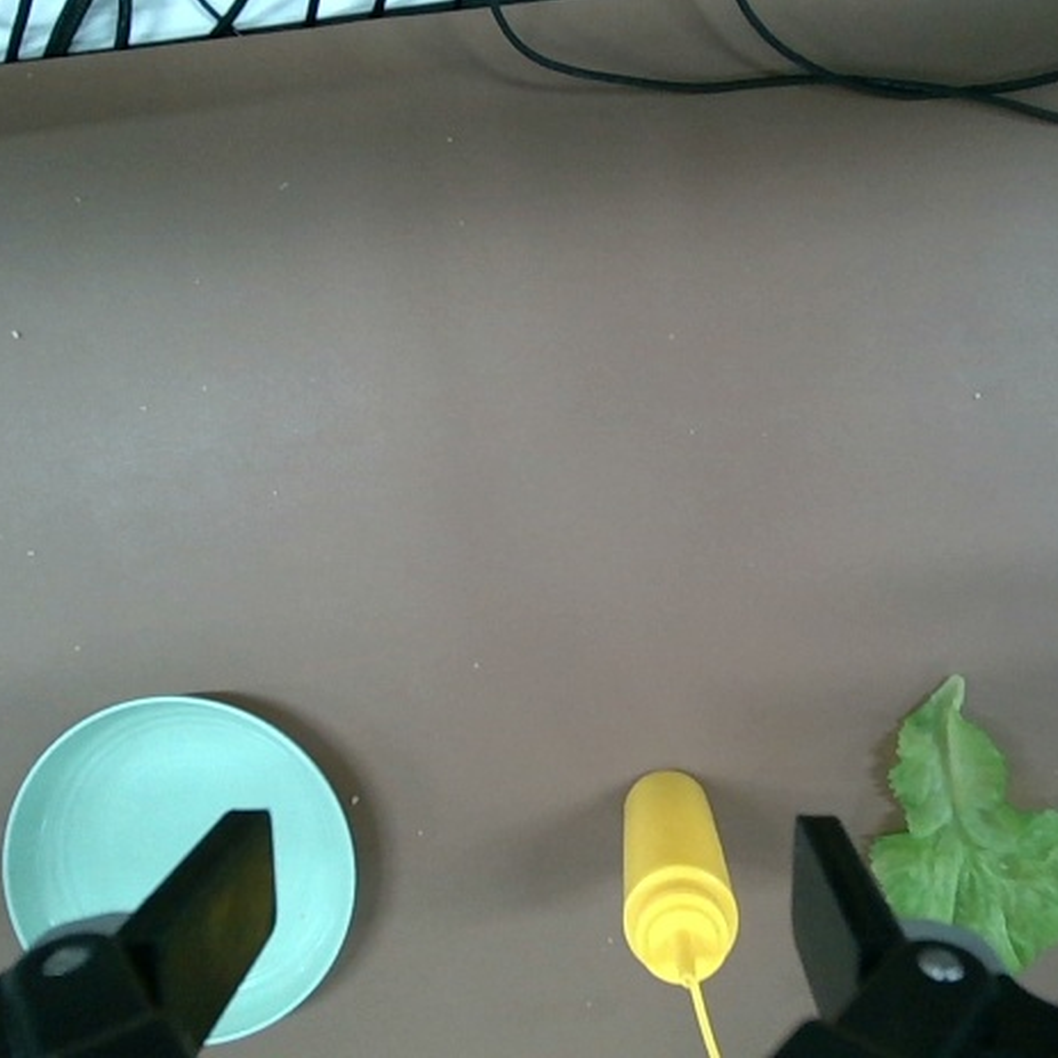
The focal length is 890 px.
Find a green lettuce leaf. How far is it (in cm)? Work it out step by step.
Position in the image: (1008, 874)
Opposite edges: (898, 757), (1048, 947)
Apparent size = sqrt((1048 - 898)^2 + (947 - 757)^2) = 242 px
True size ≈ 13.5 cm
Distance = focal length * true size / apparent size = 890 * 13.5 / 242 = 49.6 cm
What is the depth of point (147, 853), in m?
0.508
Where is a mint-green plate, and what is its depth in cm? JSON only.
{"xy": [124, 794], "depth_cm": 50.6}
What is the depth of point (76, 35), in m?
0.494
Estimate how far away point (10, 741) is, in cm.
51.4
